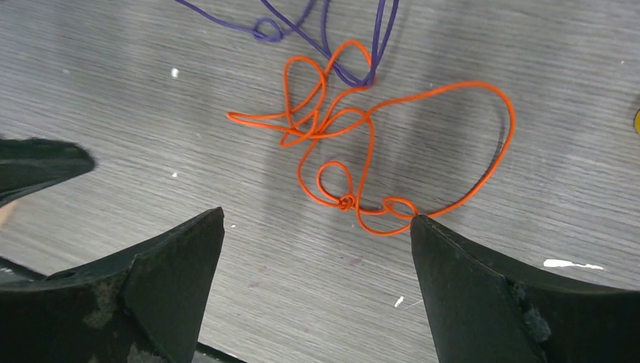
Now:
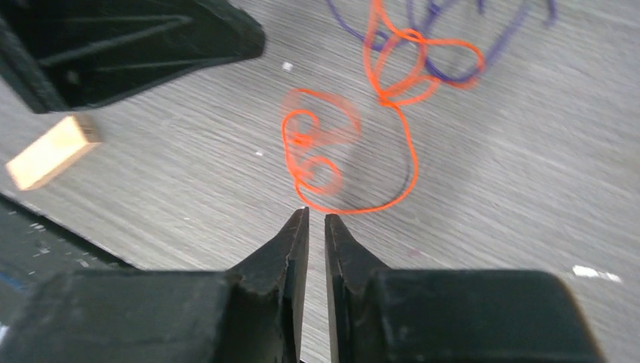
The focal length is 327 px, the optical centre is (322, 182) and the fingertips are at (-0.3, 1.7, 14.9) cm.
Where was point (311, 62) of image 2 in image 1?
[197, 63]
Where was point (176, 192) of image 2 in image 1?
[110, 224]
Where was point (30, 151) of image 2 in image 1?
out of view
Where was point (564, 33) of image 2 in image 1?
out of view
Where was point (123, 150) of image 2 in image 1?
[52, 189]
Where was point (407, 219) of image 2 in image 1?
[342, 227]
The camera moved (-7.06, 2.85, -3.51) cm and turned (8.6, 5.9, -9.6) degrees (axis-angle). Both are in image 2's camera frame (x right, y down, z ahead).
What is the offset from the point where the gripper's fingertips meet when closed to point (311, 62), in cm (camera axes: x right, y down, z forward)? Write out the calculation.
Match in image 1: (197, 63)
Lens distortion: small
Without the rotation = (197, 63) rotated by (-8.6, -5.9, 9.6) degrees = (182, 91)
Shift in x = 182 - 311 = -129 px
Pixels from centre = 182 - 322 = -140 px
Depth = (focal length × move right - pixels from centre × move ahead) / shift = (327 × (-7.06) - (-140) × (-3.51)) / (-129) = (-2308.62 - 491.4) / (-129) = -2800.02 / (-129) = 21.7 cm
Right of the camera = (x - centre x) × depth / focal length = (311 - 322) × 21.7 / 327 = -0.7 cm
Down from the camera = (y - centre y) × depth / focal length = (62 - 182) × 21.7 / 327 = -8.0 cm
Offset = (right, down, depth) - fingertips = (-0.7, -8.0, 21.7) - (-0.3, 1.7, 14.9) = (-0.4, -9.7, 6.8) cm
Between the fingers? no
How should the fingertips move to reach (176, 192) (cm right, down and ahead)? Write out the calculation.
Match in image 1: (110, 224)
Lens distortion: small
Without the rotation = (110, 224) rotated by (-8.6, -5.9, 9.6) degrees = (44, 237)
Shift in x = 44 - 176 = -132 px
Pixels from centre = 44 - 322 = -278 px
Depth = (focal length × move right - pixels from centre × move ahead) / shift = (327 × (-7.06) - (-278) × (-3.51)) / (-132) = (-2308.62 - 975.78) / (-132) = -3284.4 / (-132) = 24.9 cm
Right of the camera = (x - centre x) × depth / focal length = (176 - 322) × 24.9 / 327 = -11.1 cm
Down from the camera = (y - centre y) × depth / focal length = (192 - 182) × 24.9 / 327 = 0.8 cm
Offset = (right, down, depth) - fingertips = (-11.1, 0.8, 24.9) - (-0.3, 1.7, 14.9) = (-10.8, -0.9, 10.0) cm
Between the fingers? no
